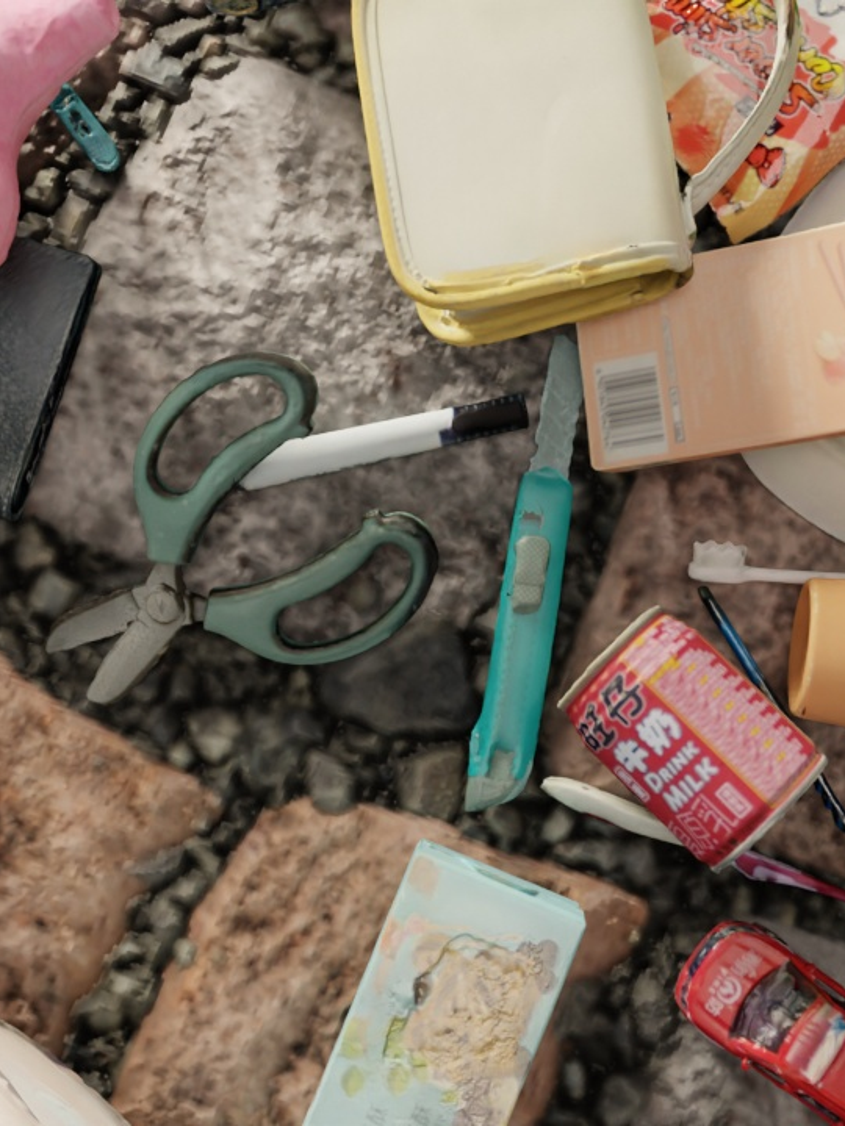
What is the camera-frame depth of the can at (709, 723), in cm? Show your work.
Opposite edges: (602, 652), (775, 823)
Physical size parallel to the image plane ≈ 9.9 cm
Apparent size = √((775 - 602)² + (823 - 652)²) = 243 px
Focal length ≈ 1440 px
Depth = focal length × physical size / apparent size = 1440 × 9.9 / 243 = 58.7 cm
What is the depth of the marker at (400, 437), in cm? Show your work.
Opposite edges: (247, 472), (528, 409)
Physical size parallel to the image plane ≈ 12.3 cm
Apparent size = √((528 - 247)² + (472 - 409)²) = 288 px
Depth = focal length × physical size / apparent size = 1440 × 12.3 / 288 = 61.5 cm
